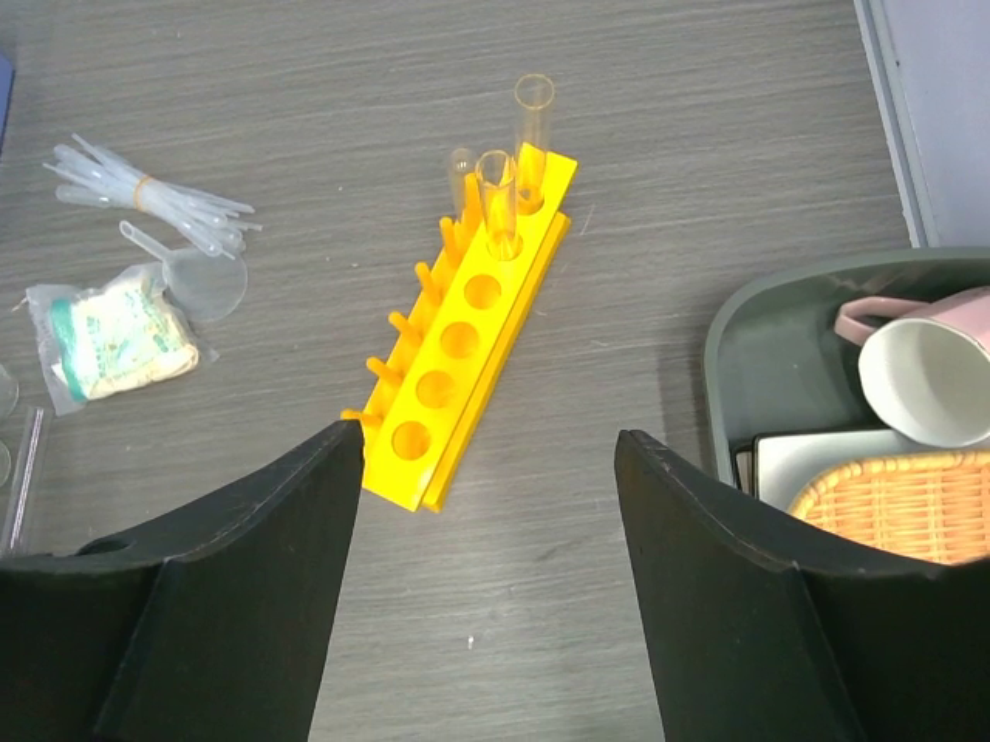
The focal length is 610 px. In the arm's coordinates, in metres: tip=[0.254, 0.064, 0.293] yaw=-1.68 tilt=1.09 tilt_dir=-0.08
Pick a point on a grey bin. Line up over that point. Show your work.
Grey bin: pixel (757, 354)
Spot straight below the gripper: (515, 480)
Gap right in the image ≈ 0.173 m
Gap up in the image ≈ 0.089 m
Image right, in the arm's axes = (cos(yaw), sin(yaw)) = (cos(-1.68), sin(-1.68)) = (-0.109, -0.994)
Image up, in the arm's axes = (-sin(yaw), cos(yaw)) = (0.994, -0.109)
Move = gap right × image right + gap up × image up = 0.173 × (-0.109, -0.994) + 0.089 × (0.994, -0.109) = (0.070, -0.182) m
New position = tip + move = (0.254, 0.064) + (0.070, -0.182) = (0.324, -0.118) m
Distance to move = √(0.070² + (-0.182)²) = 0.195 m
Lined up already (within 0.02 m)? 0.195 ≥ 0.02, so no
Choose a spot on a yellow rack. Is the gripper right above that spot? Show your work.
Yellow rack: pixel (464, 333)
Spot straight below the gripper: (515, 480)
Gap right in the image ≈ -0.027 m
Gap up in the image ≈ 0.082 m
Image right, in the arm's axes = (cos(yaw), sin(yaw)) = (cos(-1.68), sin(-1.68)) = (-0.109, -0.994)
Image up, in the arm's axes = (-sin(yaw), cos(yaw)) = (0.994, -0.109)
Move = gap right × image right + gap up × image up = -0.027 × (-0.109, -0.994) + 0.082 × (0.994, -0.109) = (0.084, 0.018) m
New position = tip + move = (0.254, 0.064) + (0.084, 0.018) = (0.338, 0.082) m
Distance to move = √(0.084² + 0.018²) = 0.086 m
Lined up (within 0.02 m)? 0.086 ≥ 0.02, so no
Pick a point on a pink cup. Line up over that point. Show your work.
Pink cup: pixel (927, 362)
Spot straight below the gripper: (515, 480)
Gap right in the image ≈ 0.261 m
Gap up in the image ≈ 0.073 m
Image right, in the arm's axes = (cos(yaw), sin(yaw)) = (cos(-1.68), sin(-1.68)) = (-0.109, -0.994)
Image up, in the arm's axes = (-sin(yaw), cos(yaw)) = (0.994, -0.109)
Move = gap right × image right + gap up × image up = 0.261 × (-0.109, -0.994) + 0.073 × (0.994, -0.109) = (0.044, -0.267) m
New position = tip + move = (0.254, 0.064) + (0.044, -0.267) = (0.298, -0.203) m
Distance to move = √(0.044² + (-0.267)²) = 0.271 m
Lined up already (within 0.02 m)? 0.271 ≥ 0.02, so no
